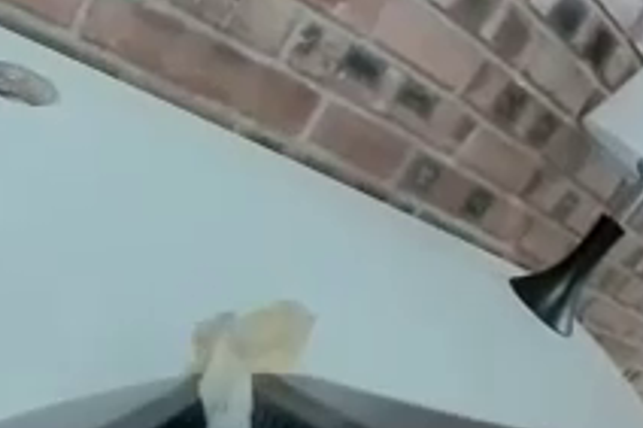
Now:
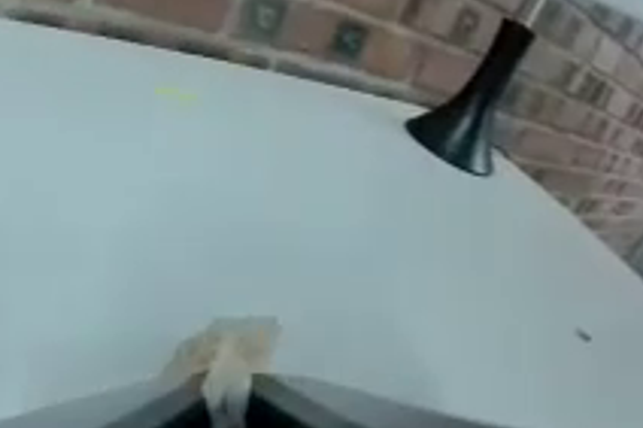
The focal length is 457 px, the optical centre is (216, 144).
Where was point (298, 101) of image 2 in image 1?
[439, 250]
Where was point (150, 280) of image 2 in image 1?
[400, 369]
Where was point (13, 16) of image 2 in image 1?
[245, 134]
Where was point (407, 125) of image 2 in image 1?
[511, 282]
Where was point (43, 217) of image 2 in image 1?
[336, 316]
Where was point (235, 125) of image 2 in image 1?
[409, 265]
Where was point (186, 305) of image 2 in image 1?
[421, 388]
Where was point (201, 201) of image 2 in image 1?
[409, 321]
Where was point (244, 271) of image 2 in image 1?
[442, 373]
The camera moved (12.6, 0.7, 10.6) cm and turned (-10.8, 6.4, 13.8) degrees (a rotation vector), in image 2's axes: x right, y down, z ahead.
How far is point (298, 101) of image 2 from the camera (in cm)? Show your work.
Same point in image 1: (439, 250)
Lens distortion: too large to triangulate
Estimated depth: about 38.6 cm
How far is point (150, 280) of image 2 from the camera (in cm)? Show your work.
Same point in image 1: (400, 369)
Lens distortion: too large to triangulate
Estimated depth: about 16.6 cm
